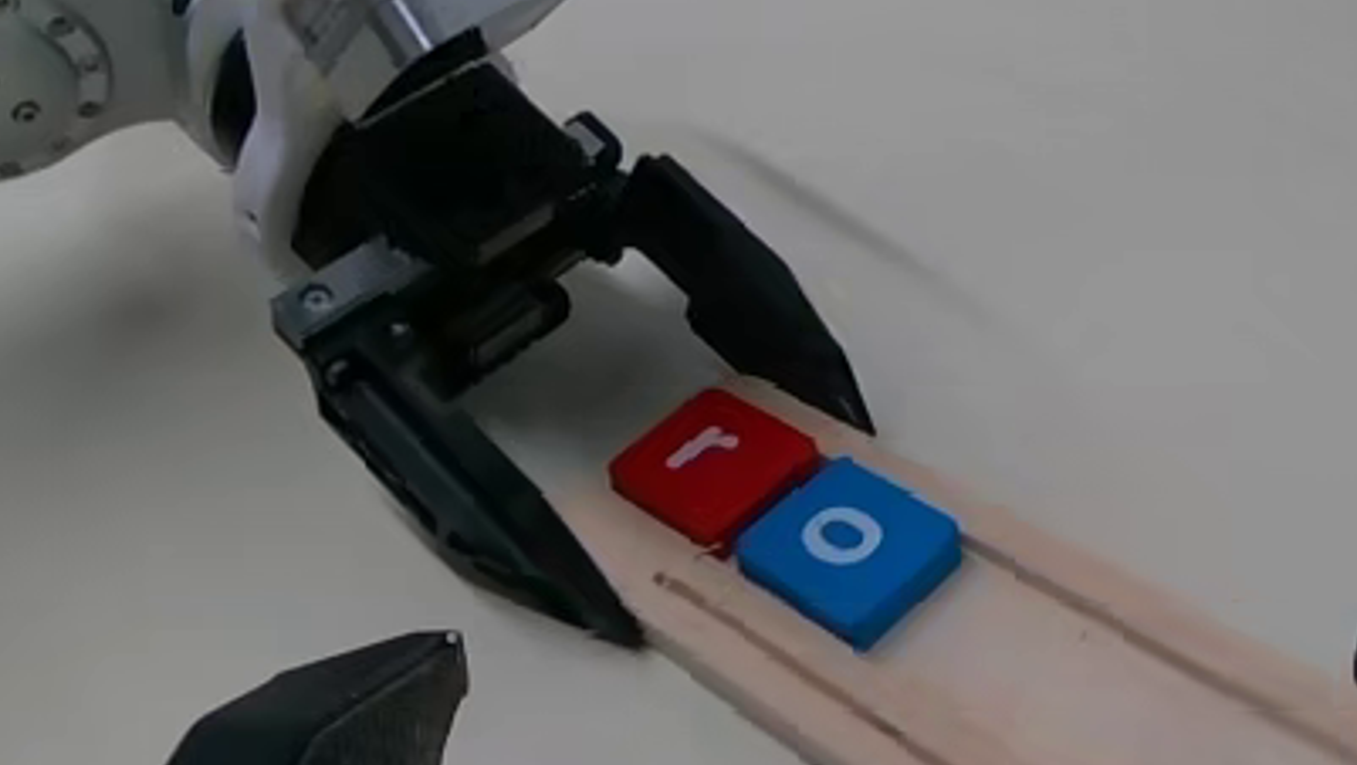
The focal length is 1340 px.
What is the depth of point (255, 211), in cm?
25.9
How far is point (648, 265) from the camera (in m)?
0.32
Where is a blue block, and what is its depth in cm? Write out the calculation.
Position in the image: (847, 550)
Edge pixels: (781, 501), (924, 597)
Apparent size = sqrt((924 - 781)**2 + (597 - 501)**2) = 172 px
True size ~ 3.3 cm
Distance from the camera = focal length * true size / apparent size = 1340 * 3.3 / 172 = 25.7 cm
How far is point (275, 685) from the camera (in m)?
0.09
